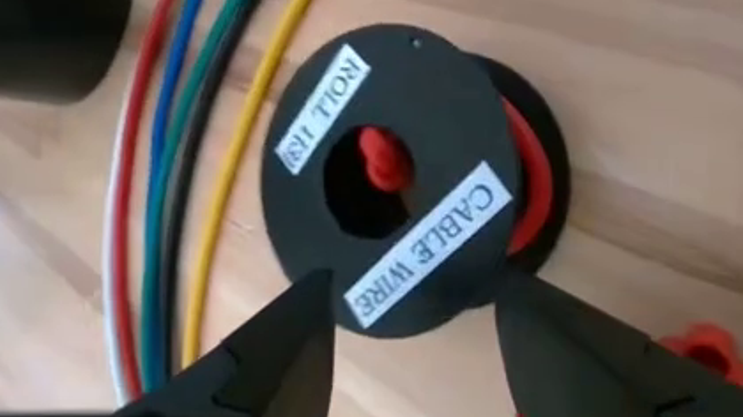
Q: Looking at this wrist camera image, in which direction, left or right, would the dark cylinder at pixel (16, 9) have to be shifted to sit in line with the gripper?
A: right
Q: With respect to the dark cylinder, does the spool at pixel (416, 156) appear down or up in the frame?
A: down
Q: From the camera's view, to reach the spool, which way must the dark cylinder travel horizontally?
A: right
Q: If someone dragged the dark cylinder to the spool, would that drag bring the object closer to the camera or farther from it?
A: closer
